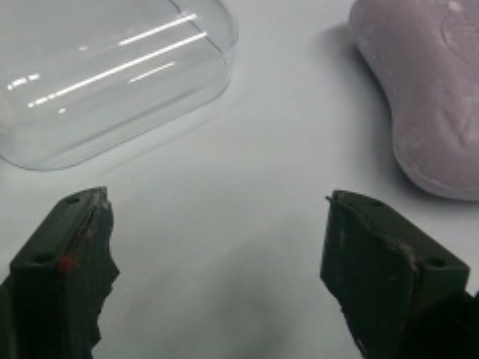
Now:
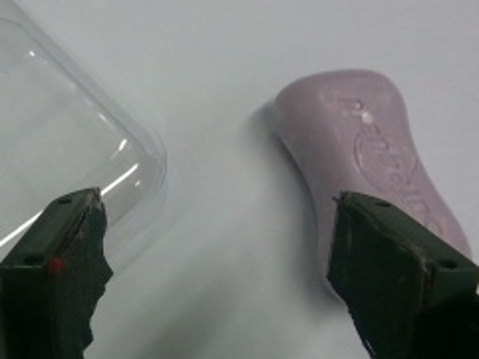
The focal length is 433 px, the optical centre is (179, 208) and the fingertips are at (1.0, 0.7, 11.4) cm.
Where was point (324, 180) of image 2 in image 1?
[405, 63]
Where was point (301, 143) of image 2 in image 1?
[380, 33]
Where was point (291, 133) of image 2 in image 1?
[368, 26]
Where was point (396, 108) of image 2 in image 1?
out of view
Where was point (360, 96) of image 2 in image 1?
out of view
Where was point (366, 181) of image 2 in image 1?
[455, 55]
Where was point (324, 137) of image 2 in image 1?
[408, 20]
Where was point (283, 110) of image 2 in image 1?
[361, 7]
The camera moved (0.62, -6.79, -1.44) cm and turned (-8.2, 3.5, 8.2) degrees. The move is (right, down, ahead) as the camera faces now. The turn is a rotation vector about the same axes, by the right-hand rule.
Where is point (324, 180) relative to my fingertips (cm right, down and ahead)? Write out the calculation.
Same point in image 1: (405, 63)
Lens distortion: small
With the camera's turn undone = (405, 63) rotated by (8.2, -3.5, -8.2) degrees = (358, -35)
Parallax in y = -35 − 180 = -215 px
Pixels from centre = -35 − 208 = -243 px
Depth = (focal length × move down − pixels from centre × move ahead) ÷ parallax = (433 × (-6.79) − (-243) × (-1.44)) ÷ (-215) = (-2940.07 − 349.92) ÷ (-215) = -3289.99 ÷ (-215) = 15.3 cm
Right of the camera = (x − centre x) × depth ÷ focal length = (324 − 179) × 15.3 ÷ 433 = 5.1 cm
Down from the camera = (y − centre y) × depth ÷ focal length = (180 − 208) × 15.3 ÷ 433 = -1.0 cm
From the fingertips = (right, down, depth) − fingertips = (5.1, -1.0, 15.3) − (1.0, 0.7, 11.4) = (4.1, -1.7, 3.9) cm
Between the fingers? no
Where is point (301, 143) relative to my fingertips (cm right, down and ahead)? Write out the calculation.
Same point in image 1: (380, 33)
Lens distortion: small
With the camera's turn undone = (380, 33) rotated by (8.2, -3.5, -8.2) degrees = (330, -66)
Parallax in y = -66 − 143 = -209 px
Pixels from centre = -66 − 208 = -274 px
Depth = (focal length × move down − pixels from centre × move ahead) ÷ parallax = (433 × (-6.79) − (-274) × (-1.44)) ÷ (-209) = (-2940.07 − 394.56) ÷ (-209) = -3334.63 ÷ (-209) = 16.0 cm
Right of the camera = (x − centre x) × depth ÷ focal length = (301 − 179) × 16.0 ÷ 433 = 4.5 cm
Down from the camera = (y − centre y) × depth ÷ focal length = (143 − 208) × 16.0 ÷ 433 = -2.4 cm
From the fingertips = (right, down, depth) − fingertips = (4.5, -2.4, 16.0) − (1.0, 0.7, 11.4) = (3.5, -3.1, 4.6) cm
Between the fingers? no
